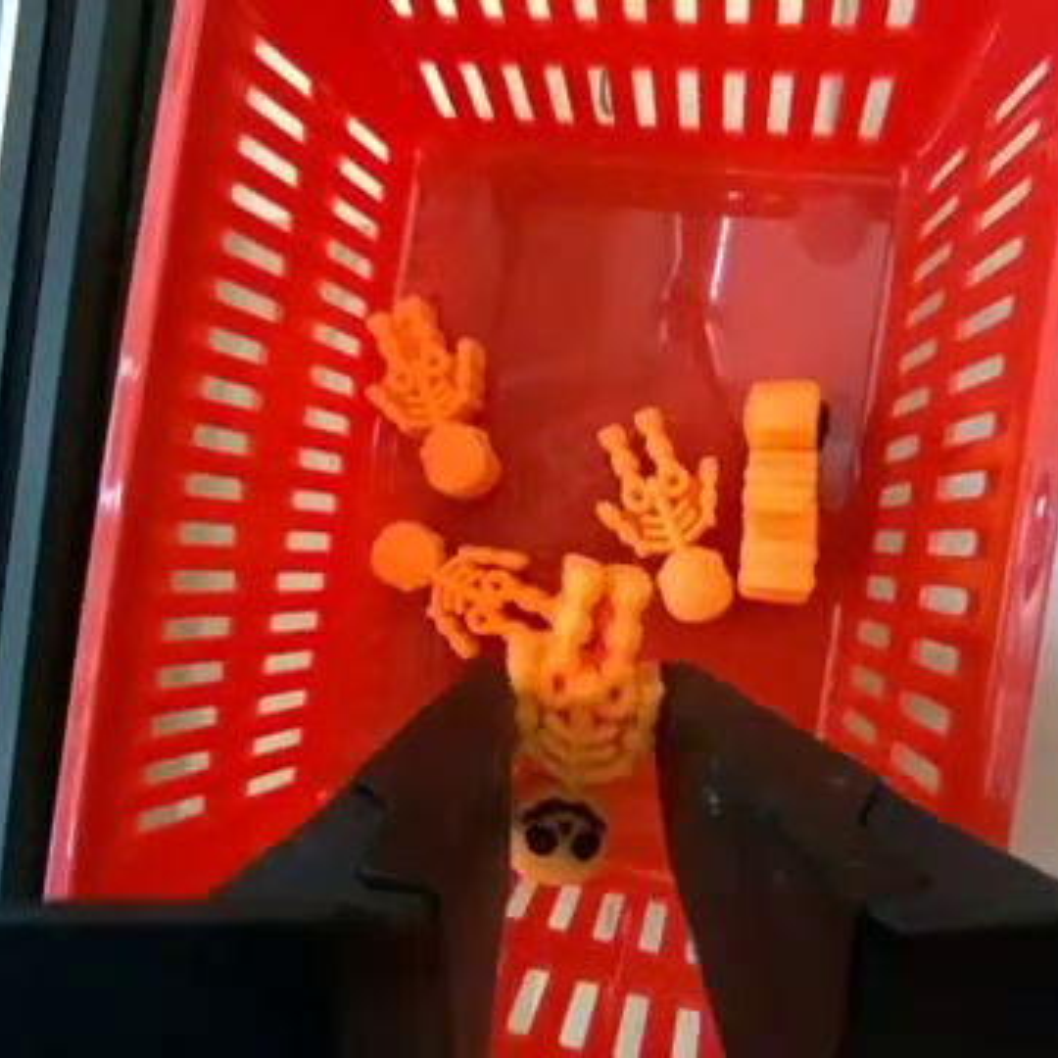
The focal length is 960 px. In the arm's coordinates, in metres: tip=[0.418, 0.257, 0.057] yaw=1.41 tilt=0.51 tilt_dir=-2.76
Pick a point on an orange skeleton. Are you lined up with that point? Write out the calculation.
Orange skeleton: pixel (577, 706)
Where the gripper would land: (587, 703)
Error right in the image ≈ 0.001 m
Error up in the image ≈ 0.000 m
Image right, in the arm's axes = (cos(yaw), sin(yaw)) = (cos(1.41), sin(1.41)) = (0.160, 0.987)
Image up, in the arm's axes = (-sin(yaw), cos(yaw)) = (-0.987, 0.160)
Move = error right × image right + error up × image up = 0.001 × (0.160, 0.987) + 0.000 × (-0.987, 0.160) = (0.000, 0.001) m
New position = tip + move = (0.418, 0.257) + (0.000, 0.001) = (0.418, 0.258) m
Length of the move = √(0.000² + 0.001²) = 0.001 m
Lined up (within 0.02 m)? 0.001 < 0.02, so yes
